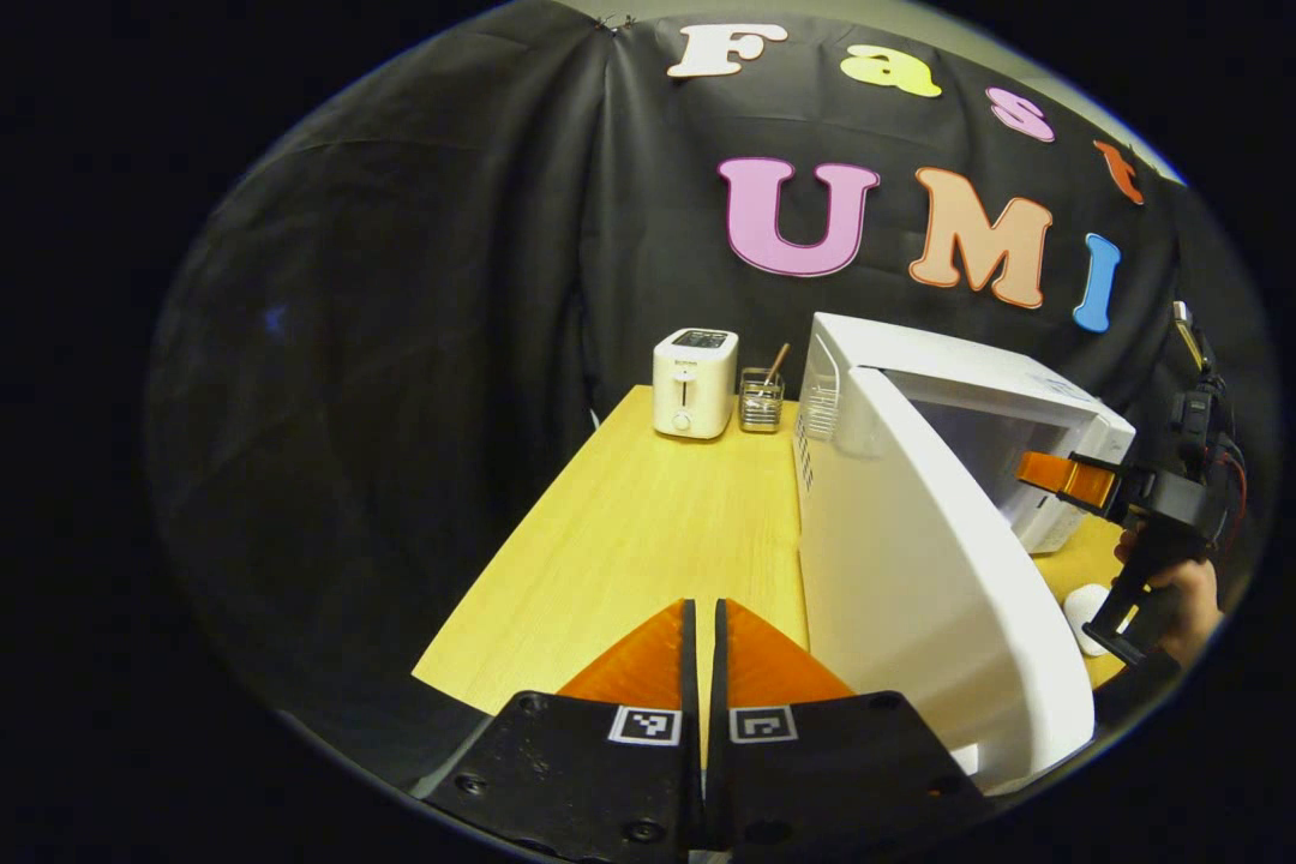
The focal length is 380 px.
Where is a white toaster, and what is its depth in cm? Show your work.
Pixel: (695, 381)
Opposite edges: (652, 379), (733, 388)
Apparent size = √((733 − 652)² + (388 − 379)²) = 81 px
True size ≈ 13.0 cm
Depth = focal length × true size ÷ apparent size = 380 × 13.0 ÷ 81 = 61.0 cm
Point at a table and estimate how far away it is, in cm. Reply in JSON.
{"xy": [647, 528], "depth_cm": 43.5}
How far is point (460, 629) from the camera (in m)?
0.27
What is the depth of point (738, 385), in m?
0.76
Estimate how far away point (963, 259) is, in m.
0.55
